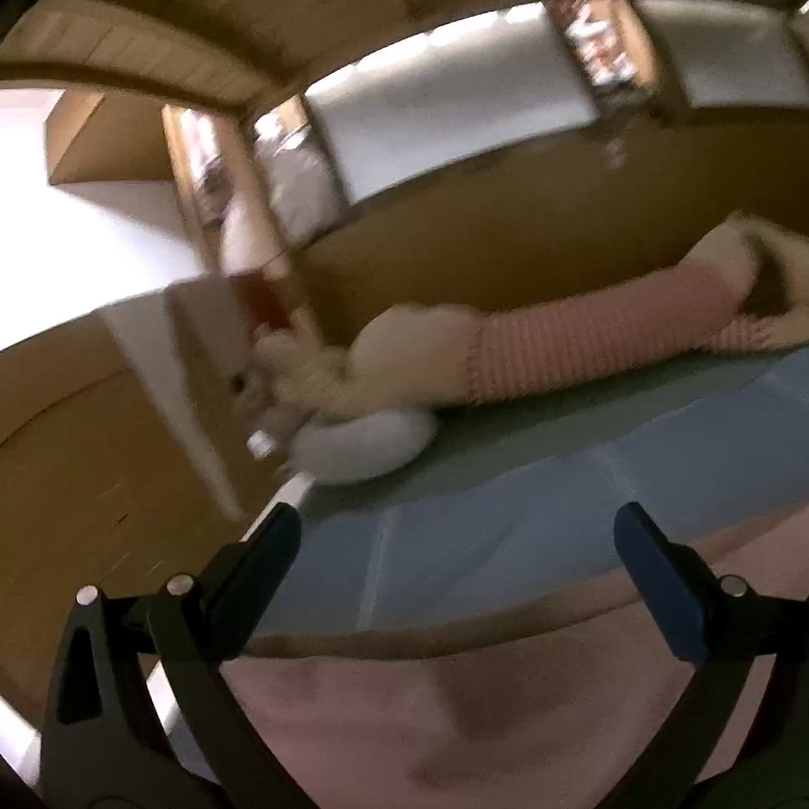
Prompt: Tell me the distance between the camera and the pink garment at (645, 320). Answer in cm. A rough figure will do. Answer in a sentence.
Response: It's 59 cm away.

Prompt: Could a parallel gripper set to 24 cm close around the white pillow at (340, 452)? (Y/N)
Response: Y

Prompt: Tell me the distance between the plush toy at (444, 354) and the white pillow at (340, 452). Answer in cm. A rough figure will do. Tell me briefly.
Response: Looks like 24 cm.

